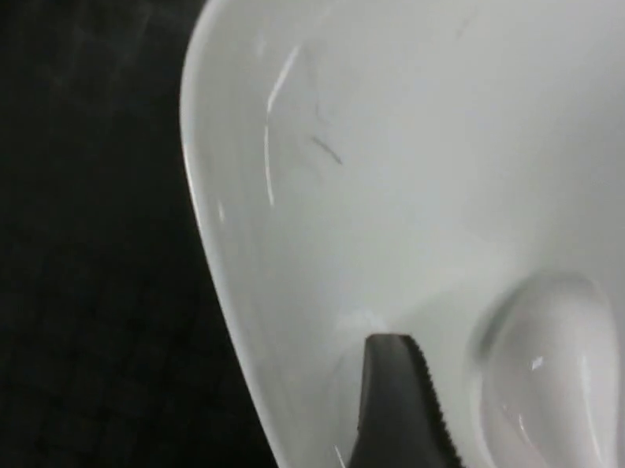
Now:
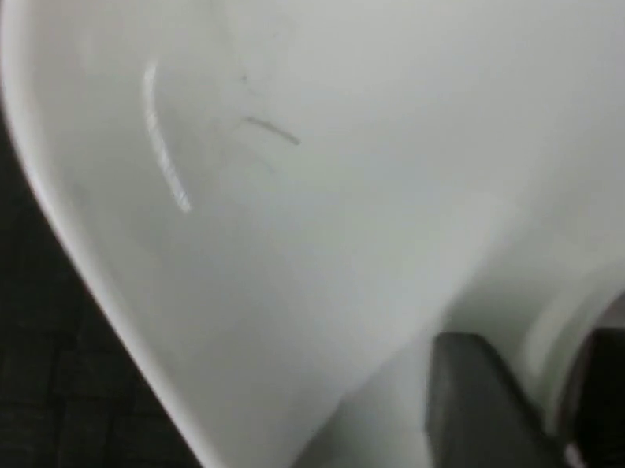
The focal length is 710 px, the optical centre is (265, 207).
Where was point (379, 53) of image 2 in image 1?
[403, 125]
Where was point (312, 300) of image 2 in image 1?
[330, 283]
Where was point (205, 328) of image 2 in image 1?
[255, 287]
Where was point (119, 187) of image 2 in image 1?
[219, 179]
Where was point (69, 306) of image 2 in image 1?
[166, 255]
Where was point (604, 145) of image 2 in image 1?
[548, 218]
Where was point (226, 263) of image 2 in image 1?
[278, 245]
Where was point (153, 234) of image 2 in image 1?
[234, 215]
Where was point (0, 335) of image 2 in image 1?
[116, 265]
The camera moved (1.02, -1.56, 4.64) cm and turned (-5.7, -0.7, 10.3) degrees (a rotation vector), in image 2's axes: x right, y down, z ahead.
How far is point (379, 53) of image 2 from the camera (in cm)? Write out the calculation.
In image 1: (403, 125)
Lens distortion: small
Without the rotation = (403, 125) rotated by (5.7, 0.7, -10.3) degrees = (391, 28)
Parallax in y = 28 - 53 = -25 px
Pixels from centre = 28 - 207 = -179 px
Depth = (focal length * move down - pixels from centre * move ahead) / parallax = (710 * (-1.56) - (-179) * 4.64) / (-25) = (-1107.6 - (-830.56)) / (-25) = -277.04 / (-25) = 11.1 cm
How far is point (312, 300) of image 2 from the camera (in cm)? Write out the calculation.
In image 1: (330, 283)
Lens distortion: small
Without the rotation = (330, 283) rotated by (5.7, 0.7, -10.3) degrees = (345, 199)
Parallax in y = 199 - 300 = -101 px
Pixels from centre = 199 - 207 = -8 px
Depth = (focal length * move down - pixels from centre * move ahead) / parallax = (710 * (-1.56) - (-8) * 4.64) / (-101) = (-1107.6 - (-37.12)) / (-101) = -1070.48 / (-101) = 10.6 cm
